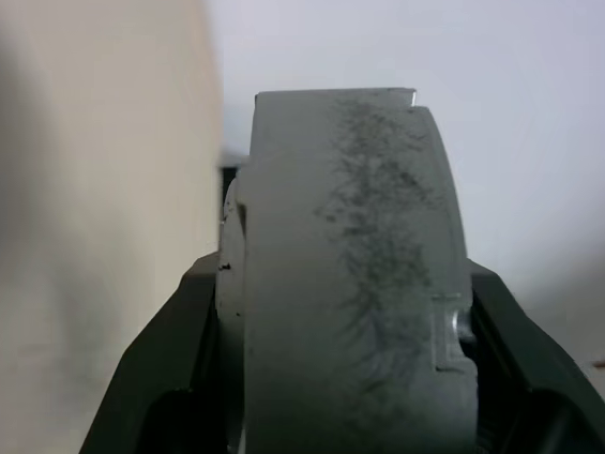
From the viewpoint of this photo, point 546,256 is ninety-two centimetres away.
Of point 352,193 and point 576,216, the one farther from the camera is point 576,216.
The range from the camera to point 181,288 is seven centimetres.
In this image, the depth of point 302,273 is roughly six centimetres.
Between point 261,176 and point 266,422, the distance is four centimetres.
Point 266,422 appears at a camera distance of six centimetres.
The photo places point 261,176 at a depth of seven centimetres.
